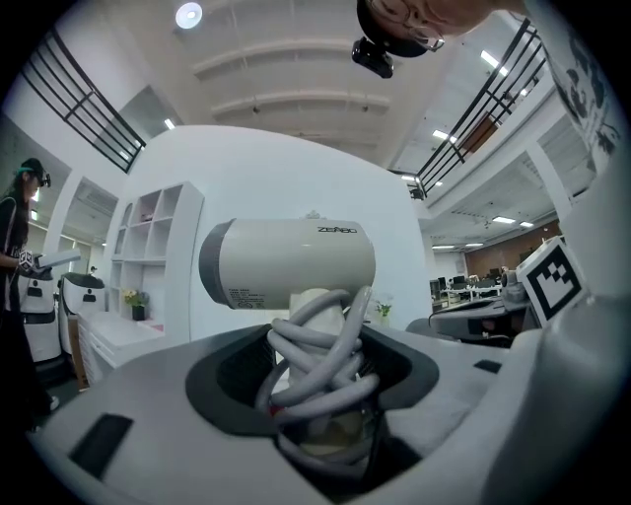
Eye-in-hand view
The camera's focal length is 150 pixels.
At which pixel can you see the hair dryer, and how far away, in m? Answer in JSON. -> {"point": [288, 264], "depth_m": 0.10}
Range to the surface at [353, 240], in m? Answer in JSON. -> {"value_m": 0.11}
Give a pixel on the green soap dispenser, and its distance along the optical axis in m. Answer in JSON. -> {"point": null, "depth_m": null}
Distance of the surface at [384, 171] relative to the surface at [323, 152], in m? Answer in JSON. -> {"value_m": 0.60}
